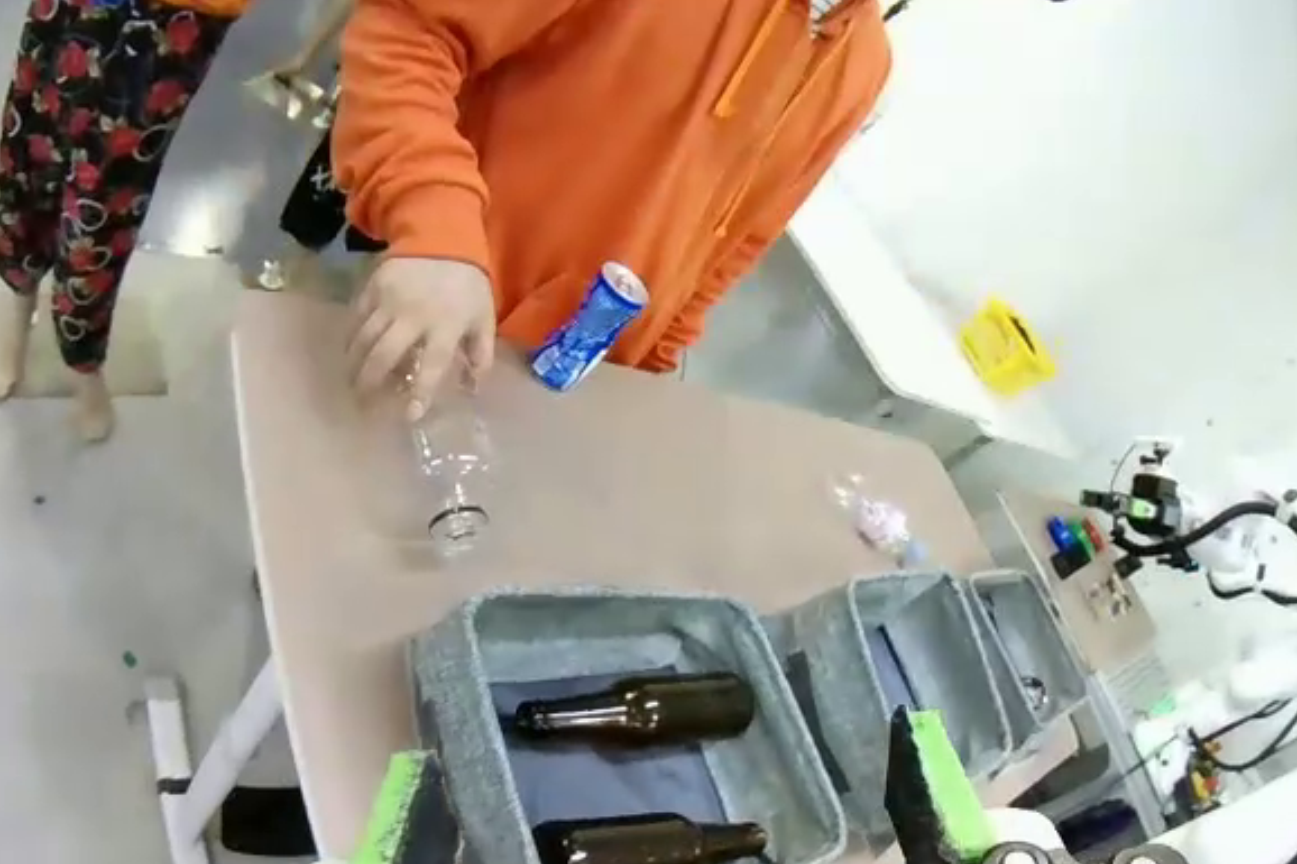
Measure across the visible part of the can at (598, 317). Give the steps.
Real size ≈ 13.4 cm
Edge pixels: (546, 384), (634, 274)
Size in the image = √((634 - 546)² + (384 - 274)²) = 141 px
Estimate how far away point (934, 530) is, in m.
1.199
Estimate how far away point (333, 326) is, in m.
0.633
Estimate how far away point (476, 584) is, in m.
0.590
